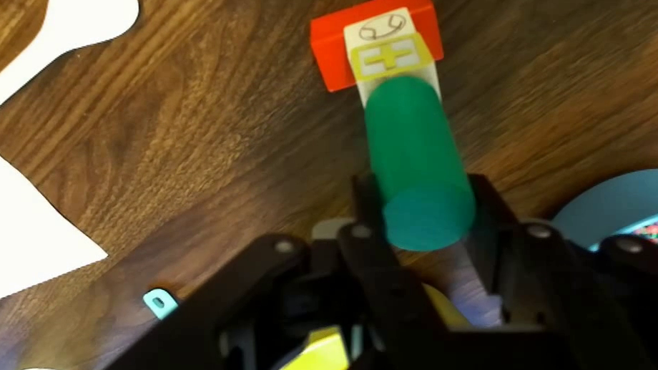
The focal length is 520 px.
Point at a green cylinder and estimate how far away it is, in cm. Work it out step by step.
Pixel: (418, 168)
Edge pixels: (373, 173), (458, 153)
Apparent size = sqrt((458 - 373)^2 + (173 - 153)^2) = 87 px
True size: about 2.7 cm
Distance = focal length * true size / apparent size = 520 * 2.7 / 87 = 16.1 cm
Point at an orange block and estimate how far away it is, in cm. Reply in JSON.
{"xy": [326, 31], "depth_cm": 25.5}
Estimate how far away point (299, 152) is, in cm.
32.5
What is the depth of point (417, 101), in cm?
18.1
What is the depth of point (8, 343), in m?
0.437
